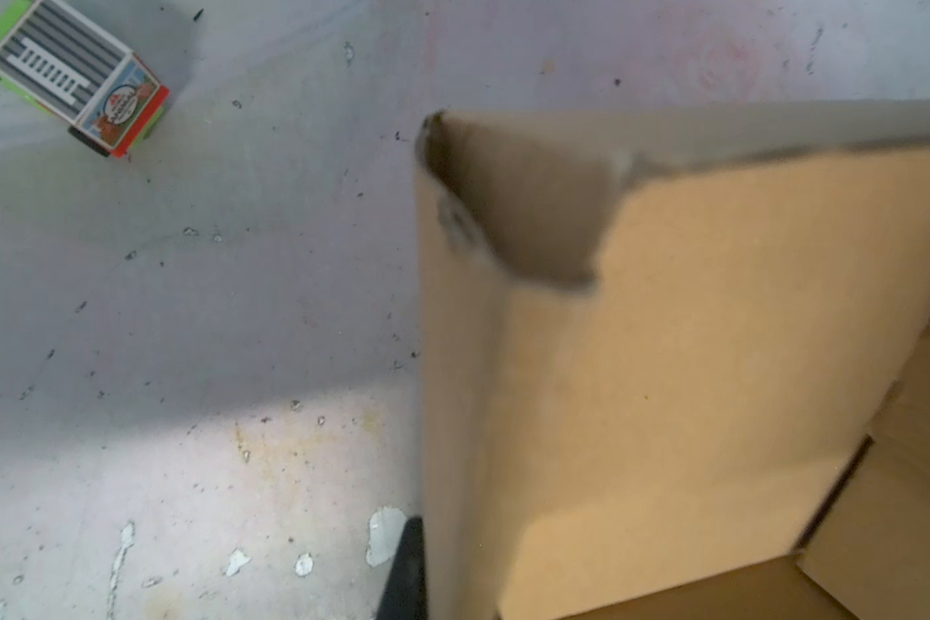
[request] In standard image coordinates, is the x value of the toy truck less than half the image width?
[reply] yes
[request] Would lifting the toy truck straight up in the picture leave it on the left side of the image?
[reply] yes
